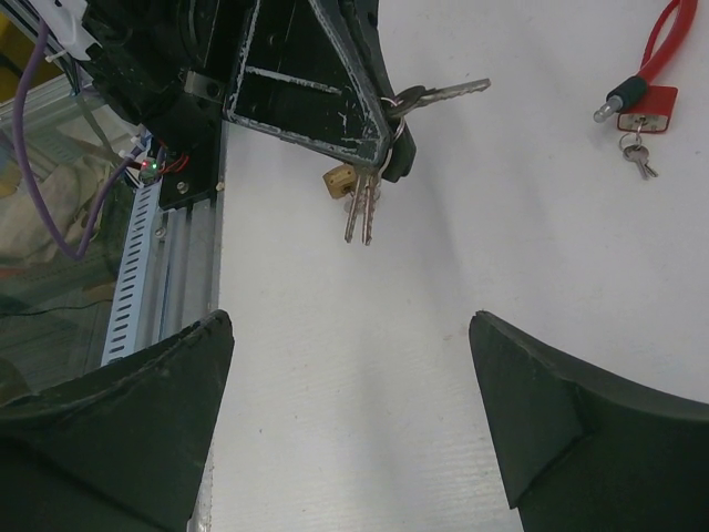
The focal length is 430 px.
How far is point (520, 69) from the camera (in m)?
0.405
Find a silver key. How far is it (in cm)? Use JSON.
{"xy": [636, 154], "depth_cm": 32.1}
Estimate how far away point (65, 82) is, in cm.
75.1
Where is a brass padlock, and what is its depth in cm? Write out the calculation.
Location: (340, 180)
Endpoints: (335, 169), (348, 194)
Span in the image = sqrt((348 - 335)**2 + (194 - 169)**2) = 28 px
Physical span ~ 2.6 cm
Distance from the camera = focal length * physical span / span in the image = 430 * 2.6 / 28 = 39.9 cm
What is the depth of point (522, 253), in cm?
31.6
